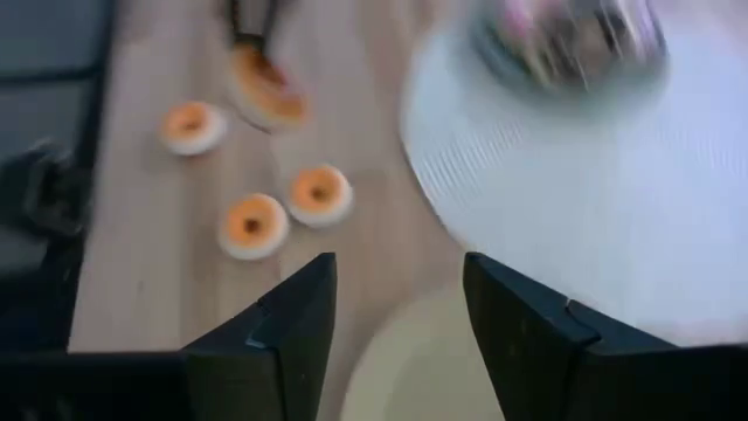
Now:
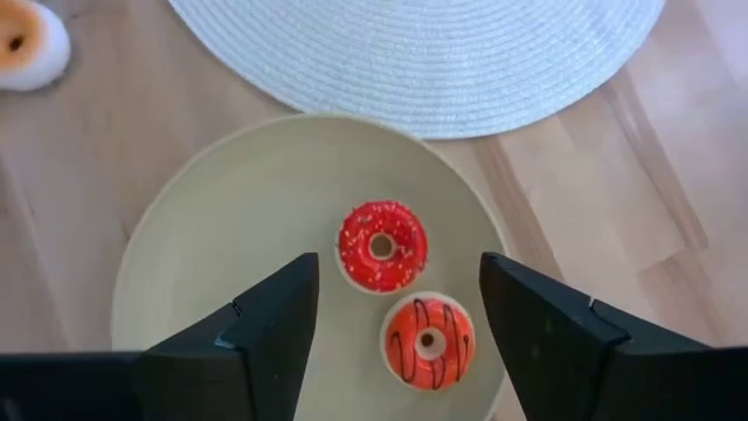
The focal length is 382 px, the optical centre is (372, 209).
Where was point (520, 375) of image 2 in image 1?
on the gripper
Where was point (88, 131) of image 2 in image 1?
[348, 264]
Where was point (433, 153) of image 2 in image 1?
hidden
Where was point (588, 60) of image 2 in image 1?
out of view
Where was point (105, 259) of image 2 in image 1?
[344, 372]
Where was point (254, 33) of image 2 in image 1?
[479, 213]
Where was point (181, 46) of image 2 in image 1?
[424, 213]
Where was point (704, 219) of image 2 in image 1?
out of view
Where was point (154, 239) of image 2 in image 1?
[389, 365]
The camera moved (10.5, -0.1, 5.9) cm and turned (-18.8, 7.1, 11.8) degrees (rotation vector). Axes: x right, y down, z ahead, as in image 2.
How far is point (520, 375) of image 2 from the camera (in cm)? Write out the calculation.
Same point in image 1: it moves with the camera, so can't triangulate
Depth ≈ 8.6 cm
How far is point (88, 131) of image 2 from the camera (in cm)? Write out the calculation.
Same point in image 1: (348, 264)
Lens distortion: small
Corrected for the turn = (348, 264) rotated by (18.8, -7.1, -11.8) degrees = (298, 147)
Shift in x = 298 − 88 = 210 px
Pixels from centre = 298 − 372 = -74 px
Depth = (focal length × move right − pixels from centre × move ahead) / shift = (382 × 10.5 − (-74) × 5.9) / 210 = (4011 − (-436.6)) / 210 = 4447.6 / 210 = 21.2 cm
